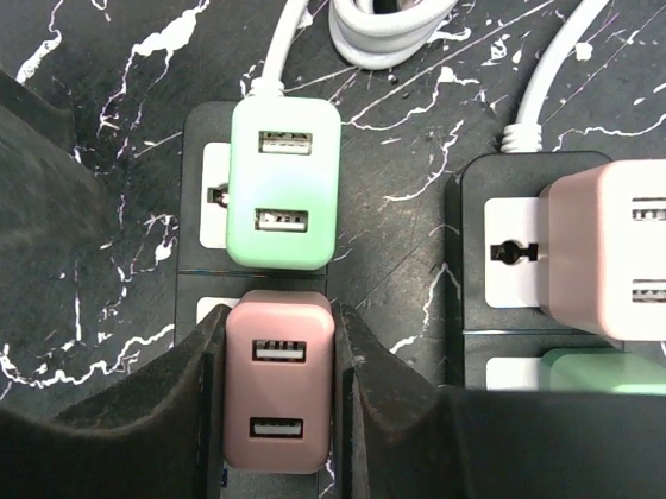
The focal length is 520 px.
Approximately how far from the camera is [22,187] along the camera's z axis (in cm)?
8.9

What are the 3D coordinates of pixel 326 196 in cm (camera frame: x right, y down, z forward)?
(-0.2, -1.2, 11.9)

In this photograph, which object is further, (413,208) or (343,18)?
(413,208)

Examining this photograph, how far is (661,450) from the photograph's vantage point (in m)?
0.03

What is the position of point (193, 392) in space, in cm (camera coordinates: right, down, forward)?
(-2.6, 2.7, 9.4)

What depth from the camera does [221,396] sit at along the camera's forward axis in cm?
12.0

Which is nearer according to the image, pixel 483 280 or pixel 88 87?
pixel 483 280

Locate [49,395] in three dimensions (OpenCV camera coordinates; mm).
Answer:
(-114, 59, 201)

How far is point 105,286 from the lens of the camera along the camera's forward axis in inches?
7.87

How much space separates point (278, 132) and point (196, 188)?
57 millimetres

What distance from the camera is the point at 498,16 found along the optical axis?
7.55 inches

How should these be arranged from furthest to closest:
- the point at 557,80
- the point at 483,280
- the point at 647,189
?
the point at 557,80 → the point at 483,280 → the point at 647,189

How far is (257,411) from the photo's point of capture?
0.387 ft

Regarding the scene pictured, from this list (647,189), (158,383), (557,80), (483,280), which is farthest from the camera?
(557,80)

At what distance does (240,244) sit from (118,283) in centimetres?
10.3

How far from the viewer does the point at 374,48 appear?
18.2cm

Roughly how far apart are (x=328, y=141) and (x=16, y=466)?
0.09 metres

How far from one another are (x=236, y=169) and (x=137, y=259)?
9.9cm

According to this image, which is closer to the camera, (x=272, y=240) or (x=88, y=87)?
(x=272, y=240)

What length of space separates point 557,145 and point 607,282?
0.09 m

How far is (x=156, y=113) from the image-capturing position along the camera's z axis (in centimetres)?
19.9

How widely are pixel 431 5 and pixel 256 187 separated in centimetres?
8.6

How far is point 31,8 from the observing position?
203 millimetres
